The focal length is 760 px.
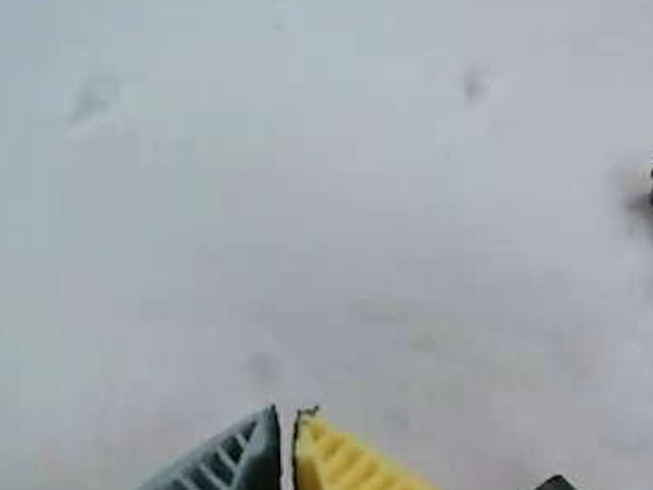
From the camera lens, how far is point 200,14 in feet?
0.950

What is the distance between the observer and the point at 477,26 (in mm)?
265

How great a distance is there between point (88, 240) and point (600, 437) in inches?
6.28

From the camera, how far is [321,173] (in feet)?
0.785

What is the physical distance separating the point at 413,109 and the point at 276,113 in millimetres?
46

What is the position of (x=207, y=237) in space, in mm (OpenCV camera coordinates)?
(-37, -2, 232)

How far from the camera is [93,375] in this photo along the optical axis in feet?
0.699

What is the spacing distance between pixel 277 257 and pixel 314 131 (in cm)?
4.9

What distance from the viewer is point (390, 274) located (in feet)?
0.708

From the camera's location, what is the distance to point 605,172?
8.84 inches

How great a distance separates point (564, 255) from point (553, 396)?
4.2 centimetres

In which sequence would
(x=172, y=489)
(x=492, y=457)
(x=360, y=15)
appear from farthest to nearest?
(x=360, y=15) → (x=492, y=457) → (x=172, y=489)

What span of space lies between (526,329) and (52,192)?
0.517 feet

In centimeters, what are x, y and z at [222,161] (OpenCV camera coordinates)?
(-3.4, -2.7, 24.8)

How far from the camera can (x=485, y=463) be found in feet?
0.601

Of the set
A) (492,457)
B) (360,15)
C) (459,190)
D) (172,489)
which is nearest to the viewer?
(172,489)

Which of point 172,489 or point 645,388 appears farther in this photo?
point 645,388

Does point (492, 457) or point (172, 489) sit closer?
point (172, 489)

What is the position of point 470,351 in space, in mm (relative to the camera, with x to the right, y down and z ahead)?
(38, 28, 200)

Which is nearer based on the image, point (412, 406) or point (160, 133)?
point (412, 406)

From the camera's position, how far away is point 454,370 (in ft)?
0.649

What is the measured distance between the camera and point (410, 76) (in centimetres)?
25.7

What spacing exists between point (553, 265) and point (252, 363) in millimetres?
88
